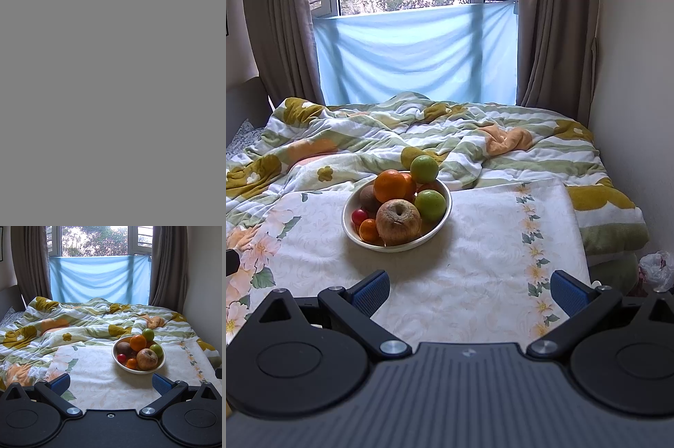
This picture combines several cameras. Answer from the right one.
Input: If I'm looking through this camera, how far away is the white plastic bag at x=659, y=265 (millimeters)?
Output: approximately 605 mm
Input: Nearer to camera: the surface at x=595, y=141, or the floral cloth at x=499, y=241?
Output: the floral cloth at x=499, y=241
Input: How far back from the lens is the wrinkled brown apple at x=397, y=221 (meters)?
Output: approximately 0.368 m
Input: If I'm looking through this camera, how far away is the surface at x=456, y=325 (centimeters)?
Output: approximately 31.7 cm
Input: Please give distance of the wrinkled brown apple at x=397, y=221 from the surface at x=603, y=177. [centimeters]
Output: approximately 70.6 cm
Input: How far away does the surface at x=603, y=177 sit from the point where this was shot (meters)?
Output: approximately 0.739 m
